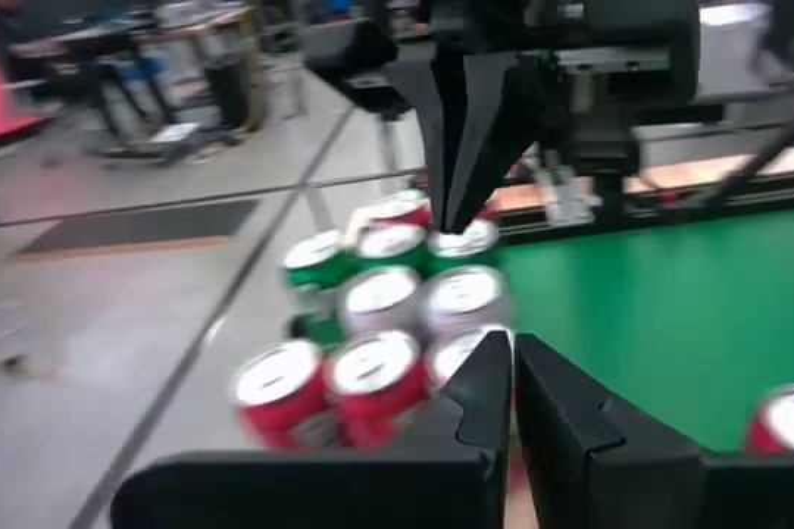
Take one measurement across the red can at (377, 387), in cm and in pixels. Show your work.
Real span ≈ 5.6 cm
Opposite edges: (337, 402), (423, 371)
Apparent span = √((423 - 337)² + (402 - 371)²) = 91 px
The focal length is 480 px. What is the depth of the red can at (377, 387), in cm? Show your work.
Depth = focal length · real span / apparent span = 480 · 5.6 / 91 = 29.5 cm
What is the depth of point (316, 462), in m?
0.034
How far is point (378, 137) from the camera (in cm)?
327.0
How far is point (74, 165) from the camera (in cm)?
382.5
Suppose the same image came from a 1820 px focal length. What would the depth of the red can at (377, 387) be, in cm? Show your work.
Depth = focal length · real span / apparent span = 1820 · 5.6 / 91 = 112.0 cm
